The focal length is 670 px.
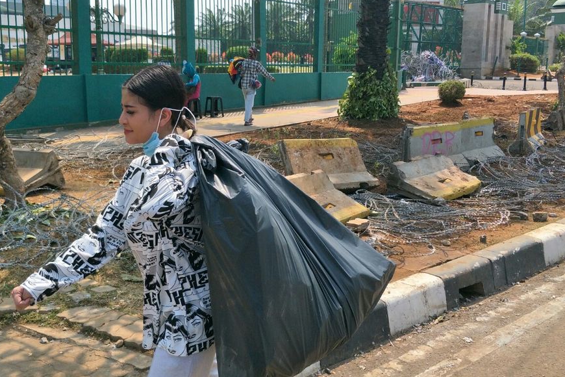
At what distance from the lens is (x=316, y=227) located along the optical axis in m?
2.33

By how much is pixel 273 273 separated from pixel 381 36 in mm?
12570

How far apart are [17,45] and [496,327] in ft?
32.5

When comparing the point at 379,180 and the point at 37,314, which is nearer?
the point at 37,314

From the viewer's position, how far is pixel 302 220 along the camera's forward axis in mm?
2260

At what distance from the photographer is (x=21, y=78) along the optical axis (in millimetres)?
5686

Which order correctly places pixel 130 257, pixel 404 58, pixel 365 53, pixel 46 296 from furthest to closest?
pixel 404 58
pixel 365 53
pixel 130 257
pixel 46 296

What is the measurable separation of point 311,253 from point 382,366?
2.20 meters

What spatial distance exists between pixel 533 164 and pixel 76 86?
8362 millimetres

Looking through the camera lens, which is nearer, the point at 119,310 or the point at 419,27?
the point at 119,310

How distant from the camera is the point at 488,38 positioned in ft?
127

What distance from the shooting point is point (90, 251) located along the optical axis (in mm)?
2178

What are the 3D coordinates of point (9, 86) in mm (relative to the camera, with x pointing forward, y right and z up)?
(11698, -4821, 1796)

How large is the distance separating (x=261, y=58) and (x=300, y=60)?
1.97 meters

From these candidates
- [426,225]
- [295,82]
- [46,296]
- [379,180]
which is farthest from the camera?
[295,82]

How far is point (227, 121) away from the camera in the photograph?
14356 millimetres

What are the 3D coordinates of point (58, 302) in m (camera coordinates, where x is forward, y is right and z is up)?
(4.35, -1.48, -0.75)

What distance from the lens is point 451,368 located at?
161 inches

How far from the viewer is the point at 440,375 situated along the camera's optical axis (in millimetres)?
4007

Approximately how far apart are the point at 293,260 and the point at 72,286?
296 centimetres

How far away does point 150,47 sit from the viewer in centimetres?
1418

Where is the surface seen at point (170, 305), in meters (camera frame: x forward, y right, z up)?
(2.15, -0.36, -0.38)
